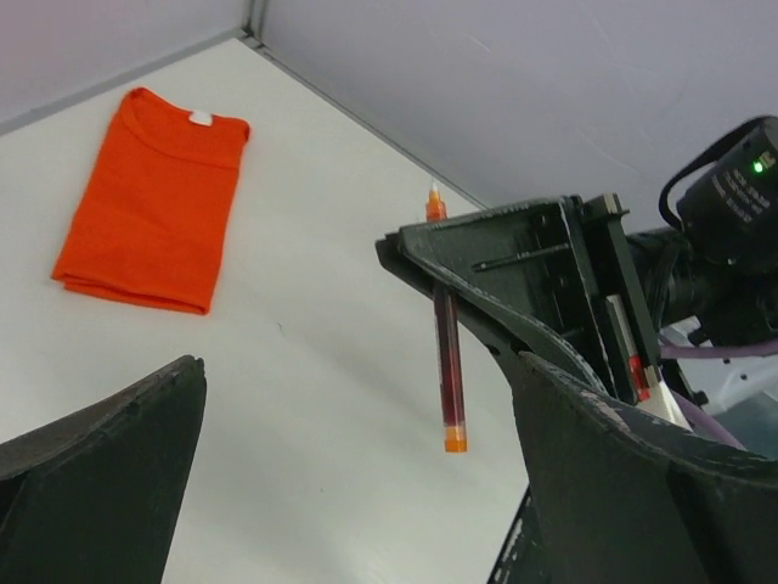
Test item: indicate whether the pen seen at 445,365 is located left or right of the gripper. right
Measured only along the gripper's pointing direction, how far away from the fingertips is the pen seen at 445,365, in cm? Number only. 3.8
